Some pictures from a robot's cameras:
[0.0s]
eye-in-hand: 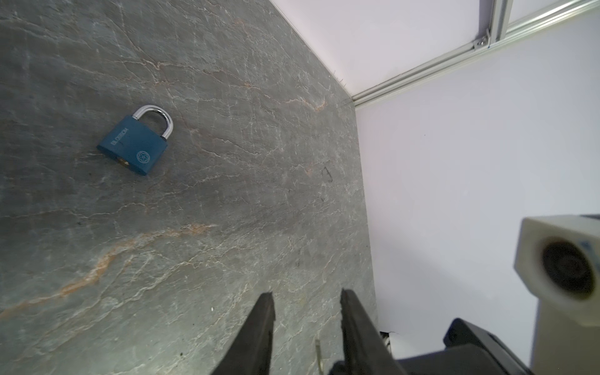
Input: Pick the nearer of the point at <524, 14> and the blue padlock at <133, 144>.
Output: the blue padlock at <133, 144>
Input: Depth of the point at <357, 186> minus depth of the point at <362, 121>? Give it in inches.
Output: approx. -5.1 inches
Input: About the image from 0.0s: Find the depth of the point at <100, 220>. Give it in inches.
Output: approx. 6.5 inches
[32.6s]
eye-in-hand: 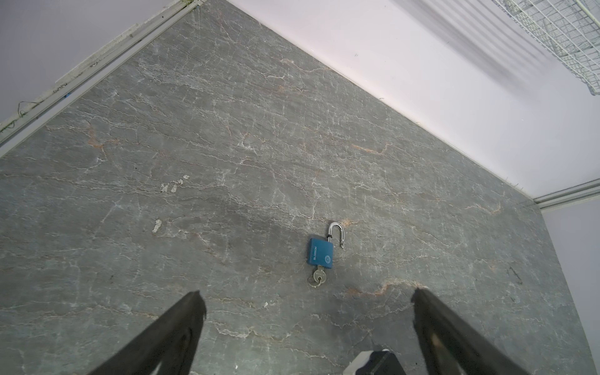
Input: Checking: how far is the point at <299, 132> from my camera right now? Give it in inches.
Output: approx. 16.0 inches
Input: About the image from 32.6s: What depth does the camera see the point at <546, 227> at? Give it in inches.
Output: approx. 25.7 inches
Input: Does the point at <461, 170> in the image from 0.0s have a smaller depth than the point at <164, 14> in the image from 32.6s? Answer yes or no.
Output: no
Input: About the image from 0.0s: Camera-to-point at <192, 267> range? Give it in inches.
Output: approx. 8.4 inches
